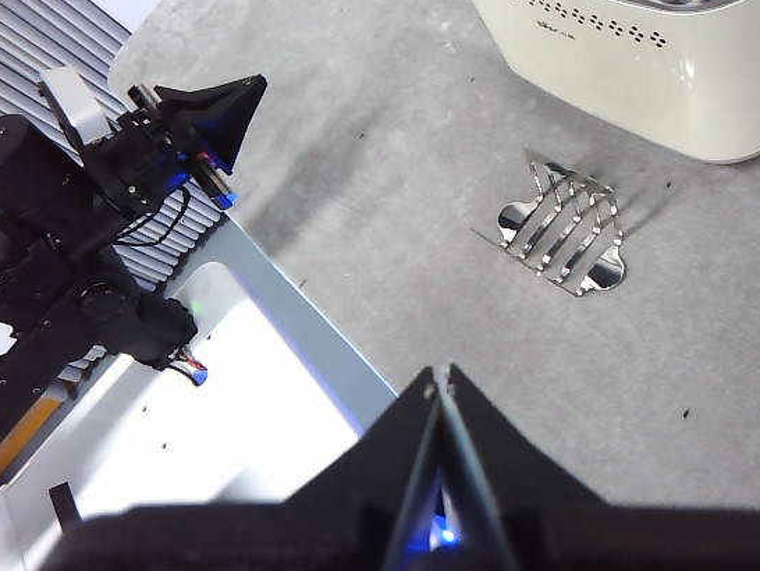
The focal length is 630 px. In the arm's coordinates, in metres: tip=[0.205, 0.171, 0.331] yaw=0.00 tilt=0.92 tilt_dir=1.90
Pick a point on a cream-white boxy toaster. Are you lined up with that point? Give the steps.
Cream-white boxy toaster: at (698, 39)
Spot straight below the gripper: (639, 535)
Gap right in the picture ≈ 0.078 m
Gap up in the picture ≈ 0.218 m
Picture right, in the arm's axes = (cos(yaw), sin(yaw)) = (cos(0.00), sin(0.00)) = (1.000, 0.000)
Picture up, in the arm's axes = (-sin(yaw), cos(yaw)) = (0.000, 1.000)
Move = gap right * picture right + gap up * picture up = 0.078 * (1.000, 0.000) + 0.218 * (0.000, 1.000) = (0.078, 0.218) m
New position = tip + move = (0.205, 0.171) + (0.078, 0.218) = (0.283, 0.389) m
Distance to move = sqrt(0.078^2 + 0.218^2) = 0.232 m
Lined up (within 0.02 m)? 0.232 >= 0.02, so no
